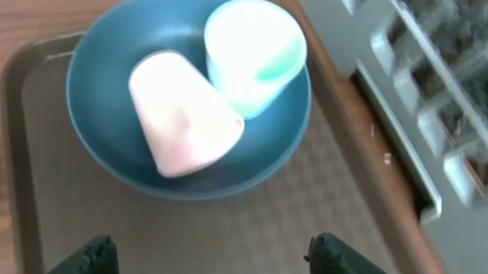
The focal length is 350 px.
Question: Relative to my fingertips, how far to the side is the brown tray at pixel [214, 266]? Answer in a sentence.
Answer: My estimate is 0.3 cm to the right.

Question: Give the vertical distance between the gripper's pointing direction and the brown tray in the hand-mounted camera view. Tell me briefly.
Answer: Approximately 15.1 cm down.

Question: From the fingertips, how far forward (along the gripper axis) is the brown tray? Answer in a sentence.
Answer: It's 13.3 cm.

